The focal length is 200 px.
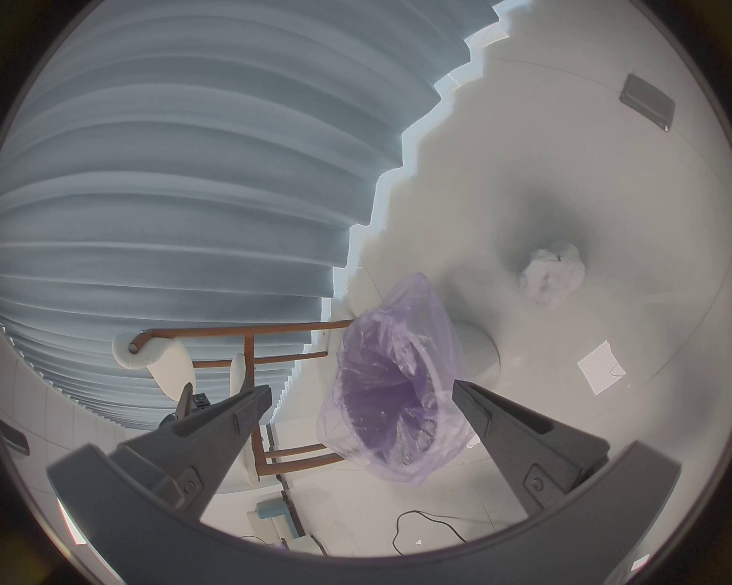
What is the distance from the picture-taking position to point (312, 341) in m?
1.12

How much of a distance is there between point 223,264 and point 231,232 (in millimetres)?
164

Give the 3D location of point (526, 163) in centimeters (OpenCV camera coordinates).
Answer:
(31.7, -25.5, 27.2)

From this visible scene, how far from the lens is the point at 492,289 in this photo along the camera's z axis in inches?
13.76

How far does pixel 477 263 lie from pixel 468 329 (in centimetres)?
14.0

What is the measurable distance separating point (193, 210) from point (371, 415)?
0.71m

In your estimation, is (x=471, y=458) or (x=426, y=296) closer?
(x=426, y=296)

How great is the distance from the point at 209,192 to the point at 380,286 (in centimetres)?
61.4

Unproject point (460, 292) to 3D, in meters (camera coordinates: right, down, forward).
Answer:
(0.211, -0.003, 0.409)

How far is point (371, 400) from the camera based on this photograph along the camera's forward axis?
0.29 metres

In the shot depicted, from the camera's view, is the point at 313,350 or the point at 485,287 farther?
the point at 313,350

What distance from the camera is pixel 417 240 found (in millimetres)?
522

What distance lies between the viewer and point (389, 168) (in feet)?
1.84

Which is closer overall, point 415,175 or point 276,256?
point 415,175

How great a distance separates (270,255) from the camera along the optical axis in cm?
60.6

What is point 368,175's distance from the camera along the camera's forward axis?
59.5 centimetres

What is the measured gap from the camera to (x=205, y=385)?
114.9 centimetres

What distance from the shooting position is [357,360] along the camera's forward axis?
0.30 m

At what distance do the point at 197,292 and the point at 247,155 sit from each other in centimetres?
59.0

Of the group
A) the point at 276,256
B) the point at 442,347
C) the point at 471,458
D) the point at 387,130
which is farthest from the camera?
the point at 276,256

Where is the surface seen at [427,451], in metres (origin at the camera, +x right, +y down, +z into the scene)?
(0.067, 0.168, 0.169)

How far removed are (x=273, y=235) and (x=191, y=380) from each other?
628 mm

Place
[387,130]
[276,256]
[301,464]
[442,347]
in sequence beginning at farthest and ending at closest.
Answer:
[276,256], [387,130], [301,464], [442,347]
